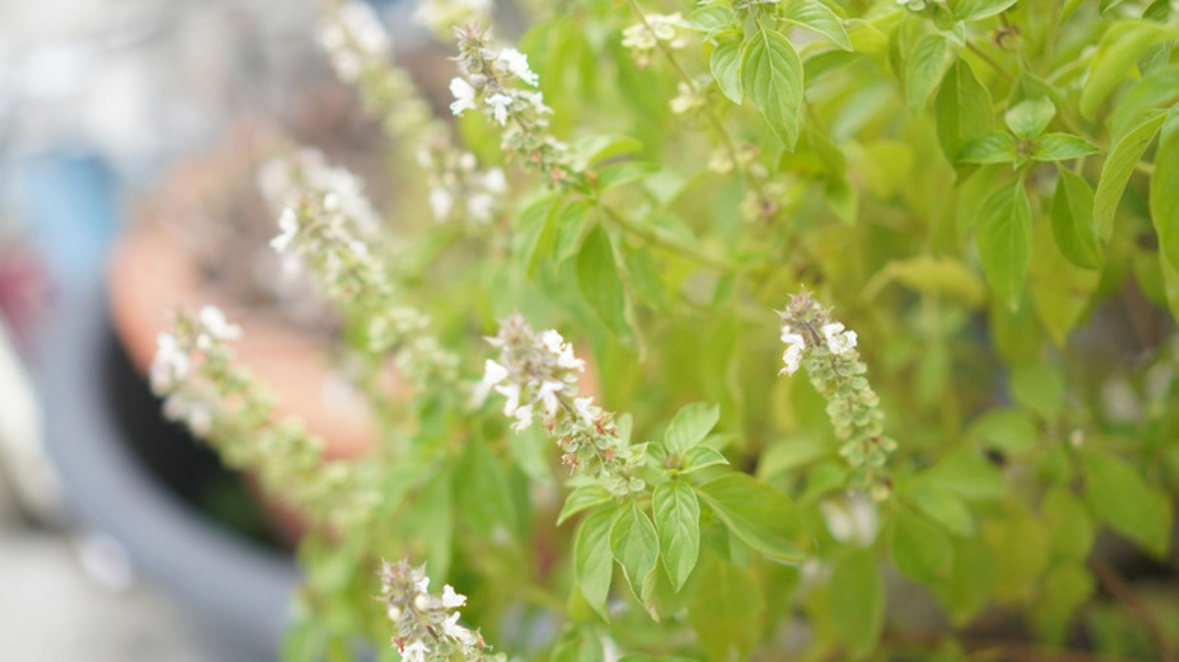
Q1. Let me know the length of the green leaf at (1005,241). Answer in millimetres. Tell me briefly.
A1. Tip to tip, the green leaf at (1005,241) measures about 31 millimetres.

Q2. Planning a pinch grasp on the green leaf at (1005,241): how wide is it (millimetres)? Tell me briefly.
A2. Measured across, the green leaf at (1005,241) comes to 14 millimetres.

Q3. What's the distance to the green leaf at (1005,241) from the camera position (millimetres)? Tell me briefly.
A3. In camera coordinates, the green leaf at (1005,241) has a depth of 429 millimetres.

